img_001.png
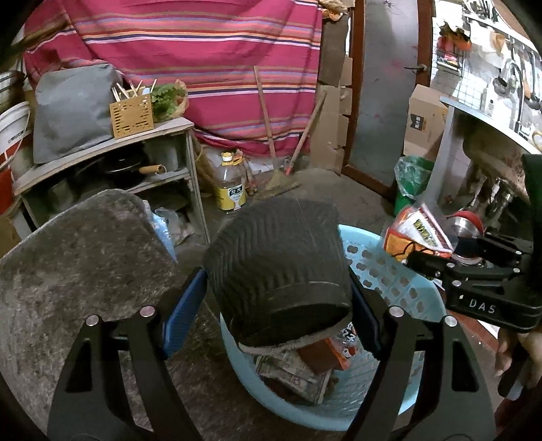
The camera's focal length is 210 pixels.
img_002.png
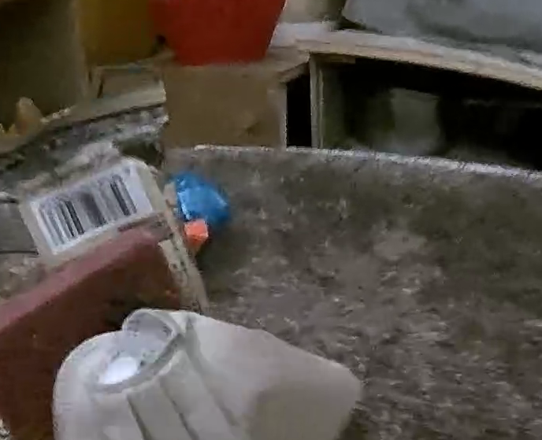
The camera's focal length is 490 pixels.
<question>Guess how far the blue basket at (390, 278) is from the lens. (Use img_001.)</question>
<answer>It's about 25.4 cm away.</answer>
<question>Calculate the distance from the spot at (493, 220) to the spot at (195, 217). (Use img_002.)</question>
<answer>Approximately 19.1 cm.</answer>
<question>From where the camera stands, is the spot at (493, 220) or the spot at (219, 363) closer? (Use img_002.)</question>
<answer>Looks like the spot at (219, 363).</answer>
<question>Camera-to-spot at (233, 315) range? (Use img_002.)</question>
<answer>That's 22.4 cm.</answer>
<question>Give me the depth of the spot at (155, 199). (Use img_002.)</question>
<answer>Around 13.4 cm.</answer>
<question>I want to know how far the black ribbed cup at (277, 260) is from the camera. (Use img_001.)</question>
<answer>About 8.6 cm from the camera.</answer>
